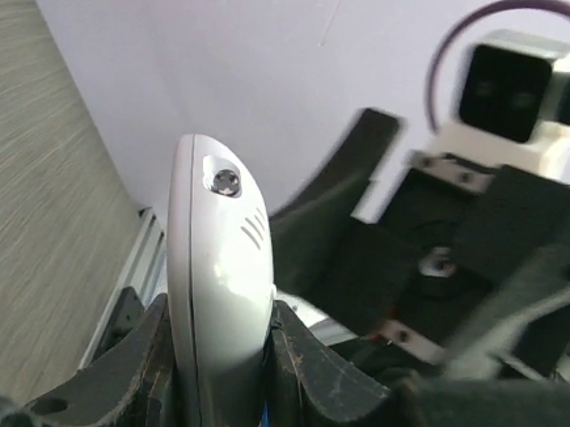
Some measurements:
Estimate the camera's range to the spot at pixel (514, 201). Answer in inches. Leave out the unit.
9.1
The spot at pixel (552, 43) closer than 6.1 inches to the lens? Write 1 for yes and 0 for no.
0
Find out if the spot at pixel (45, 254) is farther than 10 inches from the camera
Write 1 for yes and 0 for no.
1
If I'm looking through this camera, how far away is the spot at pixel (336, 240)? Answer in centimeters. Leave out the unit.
25.3
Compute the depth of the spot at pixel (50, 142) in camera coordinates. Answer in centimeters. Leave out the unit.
50.0
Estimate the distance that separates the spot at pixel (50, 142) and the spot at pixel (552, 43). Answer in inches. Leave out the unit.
17.2
